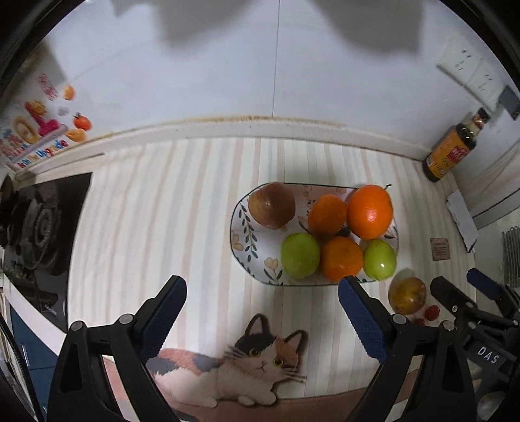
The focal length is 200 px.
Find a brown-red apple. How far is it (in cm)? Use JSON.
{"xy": [271, 205], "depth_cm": 25.5}
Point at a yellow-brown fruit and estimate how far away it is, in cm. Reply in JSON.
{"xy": [406, 294], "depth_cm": 22.7}
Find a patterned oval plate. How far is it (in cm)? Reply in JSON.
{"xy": [242, 234], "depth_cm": 29.2}
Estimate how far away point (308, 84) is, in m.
0.262
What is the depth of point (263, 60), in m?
0.223
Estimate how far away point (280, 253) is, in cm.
25.9
